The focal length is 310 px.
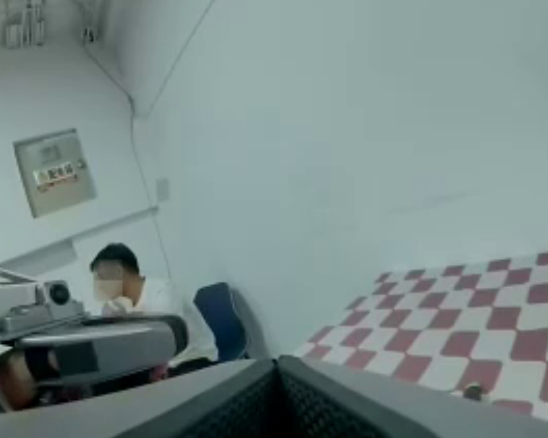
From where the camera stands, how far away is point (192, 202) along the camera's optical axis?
5.788 feet

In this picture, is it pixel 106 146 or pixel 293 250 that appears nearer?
pixel 293 250

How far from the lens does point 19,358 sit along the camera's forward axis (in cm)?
14.9

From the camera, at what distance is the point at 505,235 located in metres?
0.71

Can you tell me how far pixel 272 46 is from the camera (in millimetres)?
986

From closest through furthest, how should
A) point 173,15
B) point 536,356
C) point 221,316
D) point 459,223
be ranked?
1. point 536,356
2. point 459,223
3. point 173,15
4. point 221,316

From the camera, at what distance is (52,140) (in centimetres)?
166.2

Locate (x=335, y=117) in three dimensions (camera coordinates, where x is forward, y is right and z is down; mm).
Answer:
(938, 192, -319)

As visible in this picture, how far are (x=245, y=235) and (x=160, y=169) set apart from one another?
0.82 meters

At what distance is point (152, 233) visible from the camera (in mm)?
1966

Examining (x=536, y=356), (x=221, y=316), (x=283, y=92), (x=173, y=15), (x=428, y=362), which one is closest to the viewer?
(x=536, y=356)

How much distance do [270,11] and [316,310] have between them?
120.1 centimetres

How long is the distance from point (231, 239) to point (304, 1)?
114.8 cm

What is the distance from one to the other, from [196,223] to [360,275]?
1061 millimetres

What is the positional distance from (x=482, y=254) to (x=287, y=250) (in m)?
0.77

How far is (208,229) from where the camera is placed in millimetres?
1743

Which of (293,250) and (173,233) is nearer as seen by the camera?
(293,250)

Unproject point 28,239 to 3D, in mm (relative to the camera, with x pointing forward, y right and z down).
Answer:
(1496, -1370, 131)

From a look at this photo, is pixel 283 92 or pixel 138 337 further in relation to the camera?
pixel 283 92

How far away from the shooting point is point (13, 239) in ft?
4.76

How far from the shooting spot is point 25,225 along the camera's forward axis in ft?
4.93

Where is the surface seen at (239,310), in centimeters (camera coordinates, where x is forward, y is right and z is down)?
(183.6, -20.5, 54.7)

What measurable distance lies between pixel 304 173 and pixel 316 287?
49.5cm
